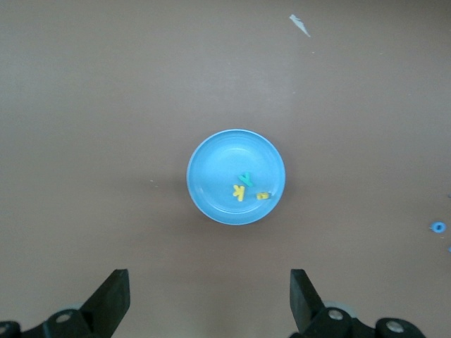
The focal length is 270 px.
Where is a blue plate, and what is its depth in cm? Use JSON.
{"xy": [235, 172], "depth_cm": 57.1}
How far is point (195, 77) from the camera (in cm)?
54.5
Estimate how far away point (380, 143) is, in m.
0.56
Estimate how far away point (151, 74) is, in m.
0.55
